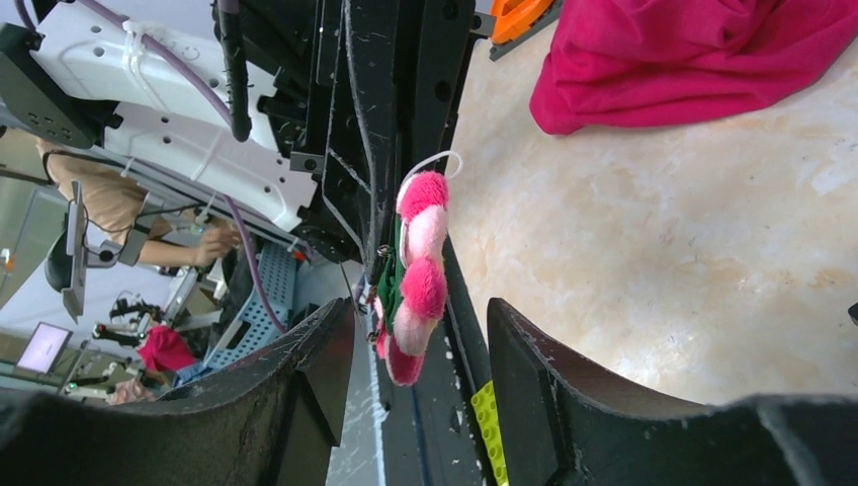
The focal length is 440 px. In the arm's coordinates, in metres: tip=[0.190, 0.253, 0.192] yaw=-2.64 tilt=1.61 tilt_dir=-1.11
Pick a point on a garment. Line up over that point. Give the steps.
Garment: at (657, 63)
Going straight down, the gripper lands at: (417, 306)
Error right in the image ≈ 0.098 m
Error up in the image ≈ 0.231 m
Image right, in the arm's axes = (cos(yaw), sin(yaw)) = (cos(-2.64), sin(-2.64)) = (-0.877, -0.481)
Image up, in the arm's axes = (-sin(yaw), cos(yaw)) = (0.481, -0.877)
Move = error right × image right + error up × image up = 0.098 × (-0.877, -0.481) + 0.231 × (0.481, -0.877) = (0.025, -0.250) m
New position = tip + move = (0.190, 0.253) + (0.025, -0.250) = (0.215, 0.003) m
Distance to move = √(0.025² + (-0.250)²) = 0.251 m
Already lined up (within 0.02 m)? 0.251 ≥ 0.02, so no
